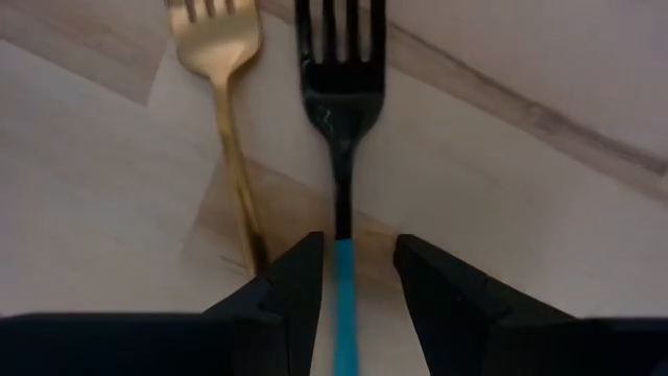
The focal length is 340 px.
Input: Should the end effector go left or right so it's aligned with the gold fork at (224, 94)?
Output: left
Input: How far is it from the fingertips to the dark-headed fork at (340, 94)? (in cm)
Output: 4.9 cm
